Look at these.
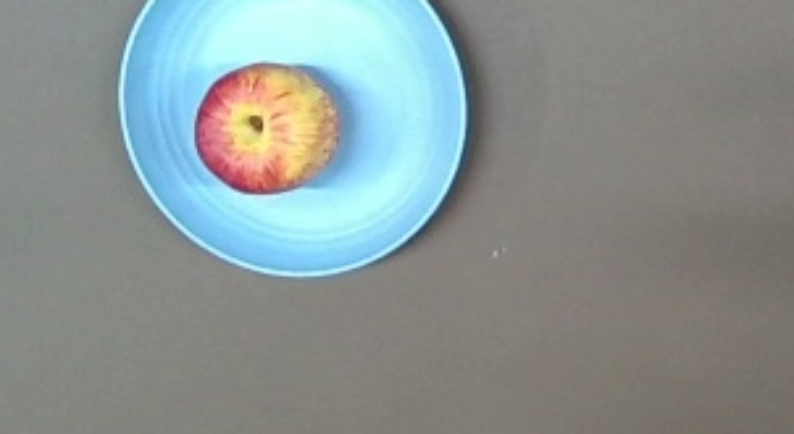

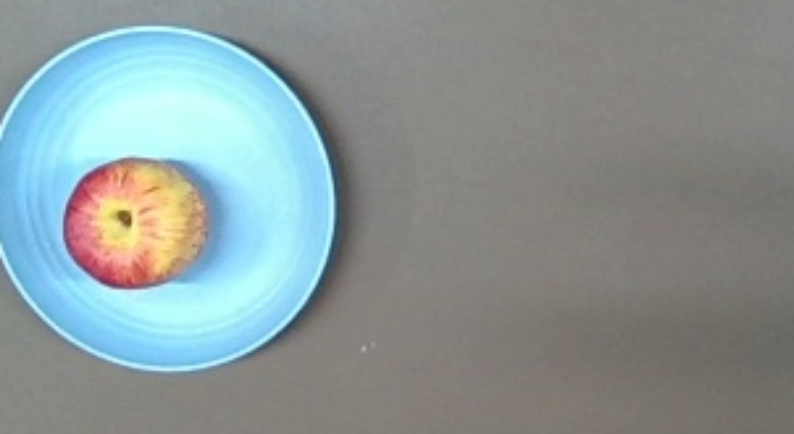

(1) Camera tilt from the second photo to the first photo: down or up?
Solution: Down
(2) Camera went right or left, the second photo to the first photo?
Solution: Left
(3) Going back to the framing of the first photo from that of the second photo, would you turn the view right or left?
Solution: Left
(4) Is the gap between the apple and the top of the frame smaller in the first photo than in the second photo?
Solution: Yes
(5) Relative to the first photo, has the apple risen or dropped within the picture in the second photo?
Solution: Dropped
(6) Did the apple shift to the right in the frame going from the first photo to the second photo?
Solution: No
